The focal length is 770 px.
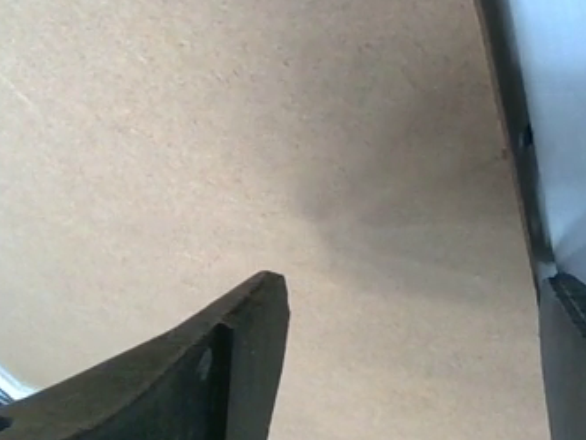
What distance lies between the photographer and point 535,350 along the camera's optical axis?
177 millimetres

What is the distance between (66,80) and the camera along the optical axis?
0.18 m

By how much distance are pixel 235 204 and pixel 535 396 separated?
92 millimetres

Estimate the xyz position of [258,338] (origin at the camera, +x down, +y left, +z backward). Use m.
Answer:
(0.020, 0.005, -0.132)

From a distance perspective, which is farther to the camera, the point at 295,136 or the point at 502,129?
the point at 295,136

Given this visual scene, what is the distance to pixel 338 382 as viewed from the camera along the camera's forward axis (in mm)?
242

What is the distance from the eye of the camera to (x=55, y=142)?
0.21 m

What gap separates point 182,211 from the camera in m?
0.20

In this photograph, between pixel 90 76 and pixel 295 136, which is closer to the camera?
pixel 295 136

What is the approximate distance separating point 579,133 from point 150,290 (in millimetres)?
164

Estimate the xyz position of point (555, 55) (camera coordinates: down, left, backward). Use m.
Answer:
(-0.026, -0.041, -0.115)

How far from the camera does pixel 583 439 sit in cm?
10.0

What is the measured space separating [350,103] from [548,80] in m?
0.04

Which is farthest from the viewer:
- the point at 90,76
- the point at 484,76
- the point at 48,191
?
the point at 48,191

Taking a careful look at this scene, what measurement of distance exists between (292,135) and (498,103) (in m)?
0.05

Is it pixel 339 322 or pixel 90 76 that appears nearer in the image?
pixel 90 76

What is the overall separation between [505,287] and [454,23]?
0.222ft

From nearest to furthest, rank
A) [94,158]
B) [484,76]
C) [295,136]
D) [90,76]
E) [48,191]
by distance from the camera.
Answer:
1. [484,76]
2. [295,136]
3. [90,76]
4. [94,158]
5. [48,191]

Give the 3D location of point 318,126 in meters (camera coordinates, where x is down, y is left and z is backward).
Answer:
(-0.018, -0.006, -0.153)

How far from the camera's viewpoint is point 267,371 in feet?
0.46

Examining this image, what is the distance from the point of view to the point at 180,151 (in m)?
0.18

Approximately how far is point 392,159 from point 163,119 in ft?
0.18

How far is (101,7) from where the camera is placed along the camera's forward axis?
0.16m
